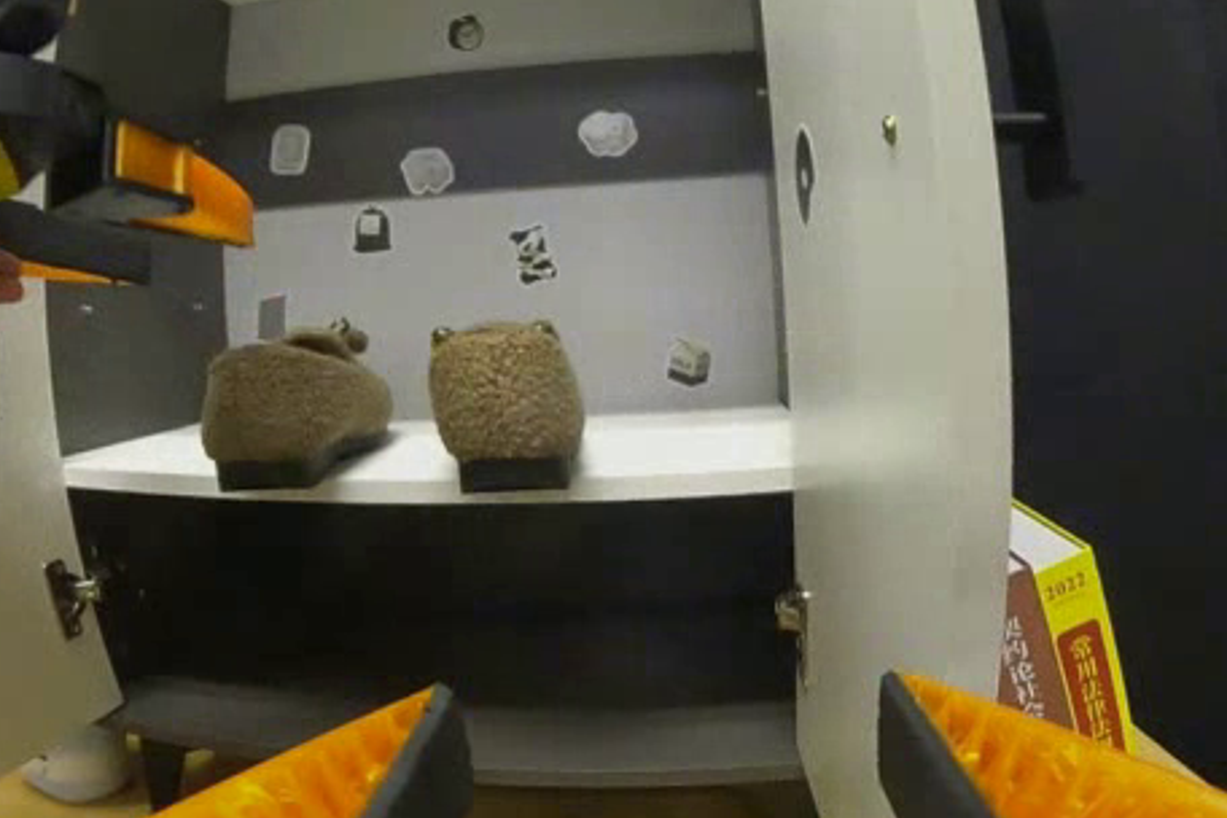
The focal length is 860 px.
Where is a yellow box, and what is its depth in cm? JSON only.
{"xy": [1058, 679], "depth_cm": 45.1}
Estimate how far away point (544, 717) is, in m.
0.48
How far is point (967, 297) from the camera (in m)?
0.18
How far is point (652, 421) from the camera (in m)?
0.68
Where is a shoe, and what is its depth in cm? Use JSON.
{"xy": [507, 404], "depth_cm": 41.0}
